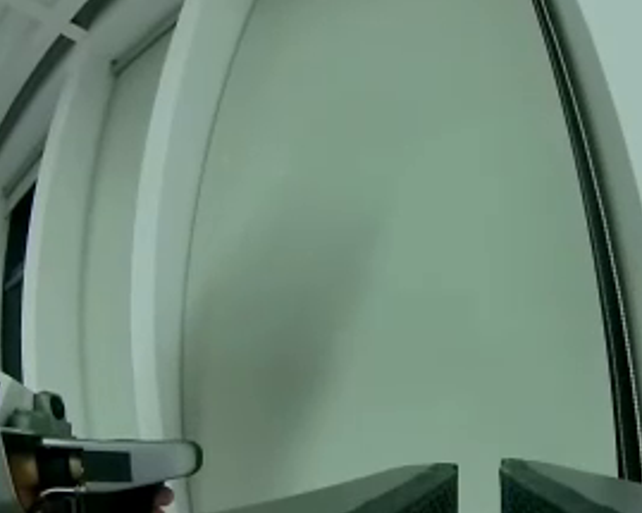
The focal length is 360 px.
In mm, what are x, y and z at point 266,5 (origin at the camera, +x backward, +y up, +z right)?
(-1052, 743, -216)

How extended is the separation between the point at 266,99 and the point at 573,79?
2.231 ft

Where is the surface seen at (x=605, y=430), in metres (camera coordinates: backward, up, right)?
(-0.349, -0.244, 0.363)

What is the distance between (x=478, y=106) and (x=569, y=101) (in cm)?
16.0

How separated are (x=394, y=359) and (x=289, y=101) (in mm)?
614

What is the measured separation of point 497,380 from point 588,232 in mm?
263

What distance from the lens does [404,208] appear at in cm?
60.3

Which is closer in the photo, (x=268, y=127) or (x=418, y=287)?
(x=418, y=287)

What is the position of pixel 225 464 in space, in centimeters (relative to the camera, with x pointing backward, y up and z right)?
(-69.4, -39.5, -21.1)

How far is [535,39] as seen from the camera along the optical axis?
0.548m

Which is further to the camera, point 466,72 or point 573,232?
point 466,72

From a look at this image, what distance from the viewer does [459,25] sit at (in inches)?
25.60

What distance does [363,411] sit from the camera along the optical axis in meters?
0.555

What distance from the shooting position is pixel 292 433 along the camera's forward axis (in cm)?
62.2

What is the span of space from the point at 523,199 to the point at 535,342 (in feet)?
0.740

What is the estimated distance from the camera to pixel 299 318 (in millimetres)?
664

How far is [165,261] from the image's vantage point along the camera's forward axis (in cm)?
76.7

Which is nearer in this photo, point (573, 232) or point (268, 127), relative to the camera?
point (573, 232)

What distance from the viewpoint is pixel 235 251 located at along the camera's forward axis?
797mm

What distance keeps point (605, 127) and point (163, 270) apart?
810 millimetres

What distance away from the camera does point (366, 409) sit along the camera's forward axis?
55.4cm

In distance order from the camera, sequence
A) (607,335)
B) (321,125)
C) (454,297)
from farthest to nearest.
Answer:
(321,125) → (454,297) → (607,335)

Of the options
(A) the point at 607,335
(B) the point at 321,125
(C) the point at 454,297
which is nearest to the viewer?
(A) the point at 607,335
